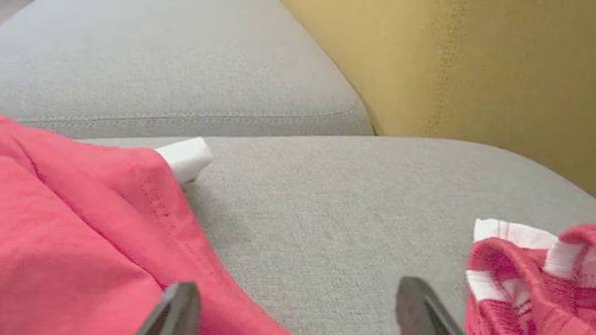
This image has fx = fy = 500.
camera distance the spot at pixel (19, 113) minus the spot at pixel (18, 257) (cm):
35.1
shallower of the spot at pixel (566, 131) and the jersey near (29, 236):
jersey near (29, 236)
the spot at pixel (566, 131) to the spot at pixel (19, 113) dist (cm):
59.7
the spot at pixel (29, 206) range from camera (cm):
20.2
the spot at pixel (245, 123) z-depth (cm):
56.8
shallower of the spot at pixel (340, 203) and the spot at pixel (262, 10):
spot at pixel (340, 203)
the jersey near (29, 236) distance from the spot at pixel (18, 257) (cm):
1.1
